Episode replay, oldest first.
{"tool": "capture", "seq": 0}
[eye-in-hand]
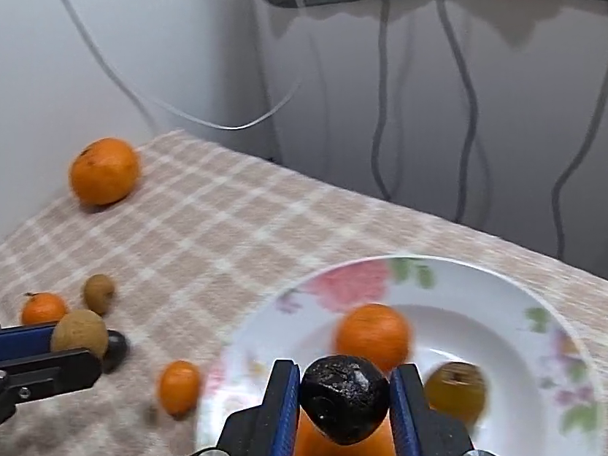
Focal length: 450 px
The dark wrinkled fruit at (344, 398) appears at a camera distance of 110 millimetres.
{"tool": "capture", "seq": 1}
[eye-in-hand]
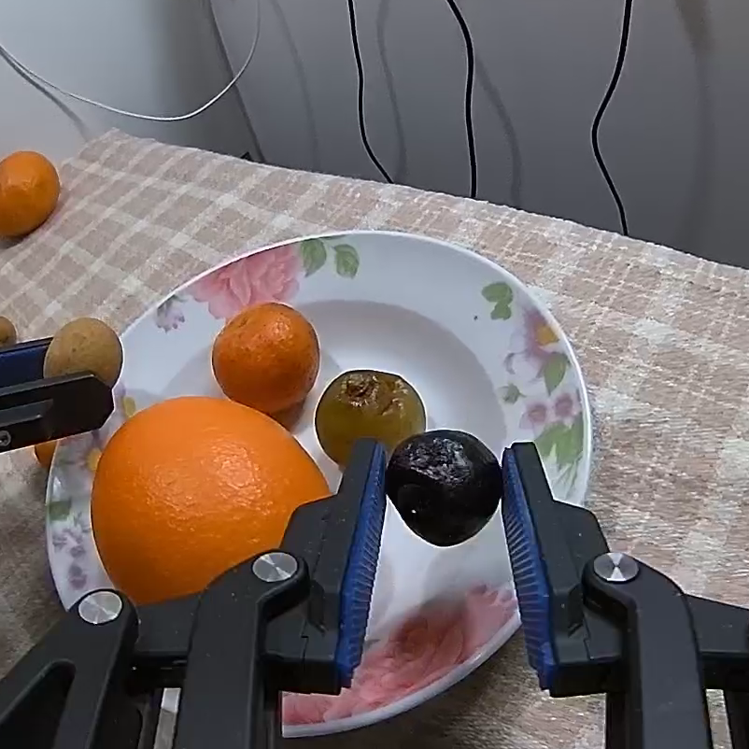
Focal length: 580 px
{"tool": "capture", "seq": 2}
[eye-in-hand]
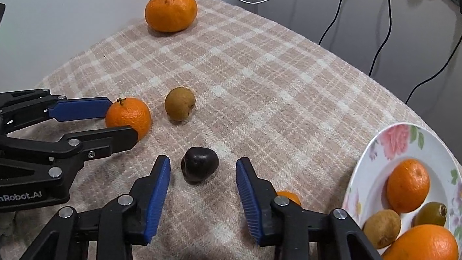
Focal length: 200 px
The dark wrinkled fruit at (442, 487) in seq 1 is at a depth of 109 millimetres.
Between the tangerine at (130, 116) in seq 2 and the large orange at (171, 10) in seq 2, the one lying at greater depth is the large orange.
